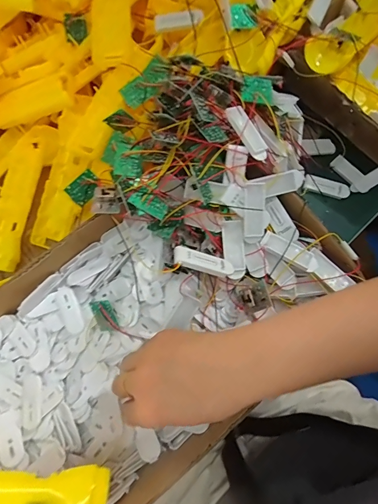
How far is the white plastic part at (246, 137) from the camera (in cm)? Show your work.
Endpoints: (230, 107), (265, 159)
Physical size ≈ 6.1 cm
Size in pixels = sqrt((265 - 230)^2 + (159 - 107)^2) = 63 px
Focal length ≈ 330 px
Distance = focal length * physical size / size in pixels = 330 * 6.1 / 63 = 32.0 cm
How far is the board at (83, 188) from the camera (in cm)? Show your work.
Endpoints: (71, 199), (96, 177)
Physical size ≈ 3.6 cm
Size in pixels = sqrt((96 - 71)^2 + (199 - 177)^2) = 33 px
Distance = focal length * physical size / size in pixels = 330 * 3.6 / 33 = 36.0 cm
